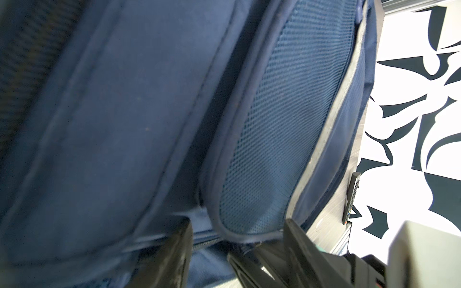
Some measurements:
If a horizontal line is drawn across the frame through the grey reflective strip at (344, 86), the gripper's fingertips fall below it.
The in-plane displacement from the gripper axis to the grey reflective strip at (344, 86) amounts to 10 centimeters to the right and 6 centimeters up.
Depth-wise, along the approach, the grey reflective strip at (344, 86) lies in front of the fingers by 9 centimeters.
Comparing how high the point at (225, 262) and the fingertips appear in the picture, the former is lower.
